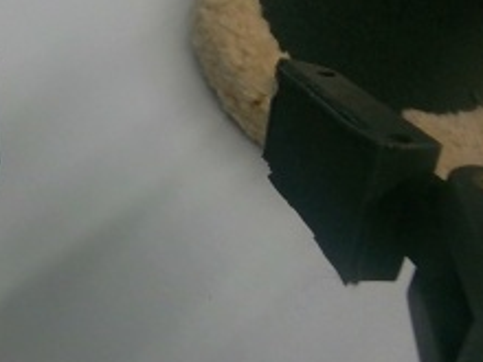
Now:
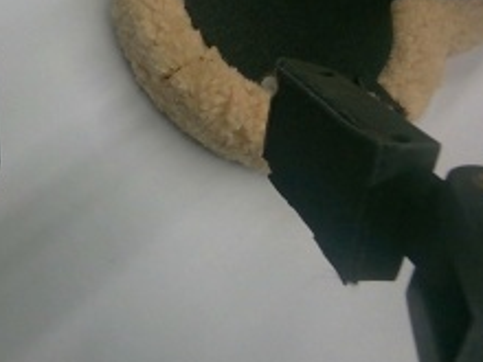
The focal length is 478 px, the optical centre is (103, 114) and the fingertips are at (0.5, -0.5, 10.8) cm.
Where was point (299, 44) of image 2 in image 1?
[399, 60]
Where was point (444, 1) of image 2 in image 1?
out of view
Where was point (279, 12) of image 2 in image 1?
[373, 27]
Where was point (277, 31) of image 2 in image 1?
[373, 48]
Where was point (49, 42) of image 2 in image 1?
[132, 76]
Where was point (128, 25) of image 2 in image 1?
[212, 53]
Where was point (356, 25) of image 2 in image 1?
[464, 34]
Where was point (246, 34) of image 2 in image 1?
[339, 52]
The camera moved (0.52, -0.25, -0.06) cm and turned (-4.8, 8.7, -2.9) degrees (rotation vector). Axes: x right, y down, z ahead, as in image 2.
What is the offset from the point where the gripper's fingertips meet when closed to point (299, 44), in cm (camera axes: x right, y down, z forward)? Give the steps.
In image 1: (399, 60)
Lens distortion: small, but the shift is too small to rely on once the turn is undone
Depth by eye: about 17.4 cm
Right of the camera = (x - centre x) * depth / focal length = (299 - 103) * 17.4 / 478 = 7.1 cm
Down from the camera = (y - centre y) * depth / focal length = (44 - 114) * 17.4 / 478 = -2.5 cm
Offset = (right, down, depth) - fingertips = (7.1, -2.5, 17.4) - (0.5, -0.5, 10.8) = (6.6, -2.0, 6.6) cm
Between the fingers? no
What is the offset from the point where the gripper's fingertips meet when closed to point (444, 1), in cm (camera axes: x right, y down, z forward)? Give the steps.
In image 1: out of view, so can't triangulate
Depth by eye: about 19.3 cm
Right of the camera = (x - centre x) * depth / focal length = (444 - 103) * 19.3 / 478 = 13.8 cm
Down from the camera = (y - centre y) * depth / focal length = (1 - 114) * 19.3 / 478 = -4.6 cm
Offset = (right, down, depth) - fingertips = (13.8, -4.6, 19.3) - (0.5, -0.5, 10.8) = (13.3, -4.1, 8.5) cm
Between the fingers? no
